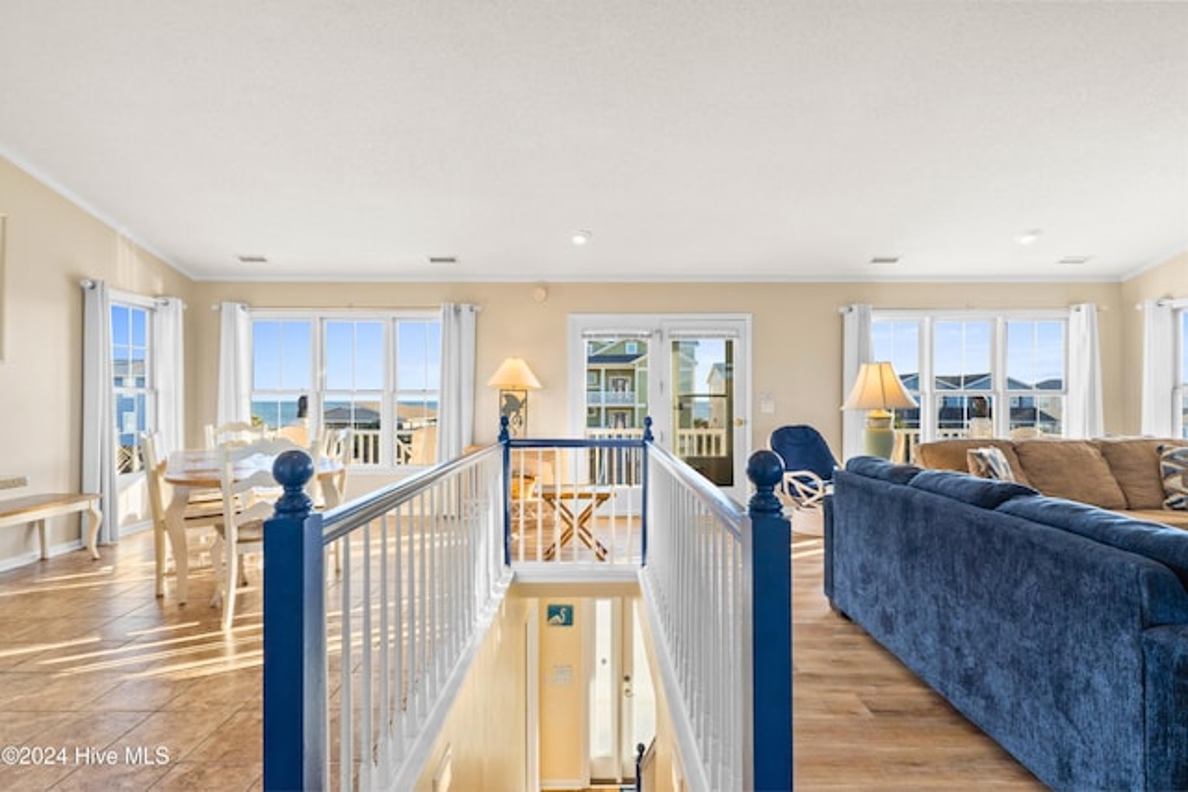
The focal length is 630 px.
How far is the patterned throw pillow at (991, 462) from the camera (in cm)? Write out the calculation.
Edges: (967, 465), (1010, 466)
True span ≈ 25.7 cm
Apparent span = √((1010 - 967)² + (466 - 465)²) = 43 px
Depth = focal length · true span / apparent span = 630 · 25.7 / 43 = 376.5 cm
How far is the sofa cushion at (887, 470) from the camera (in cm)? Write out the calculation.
Edges: (846, 462), (915, 476)
True span ≈ 34.4 cm
Apparent span = √((915 - 846)² + (476 - 462)²) = 70 px
Depth = focal length · true span / apparent span = 630 · 34.4 / 70 = 309.6 cm
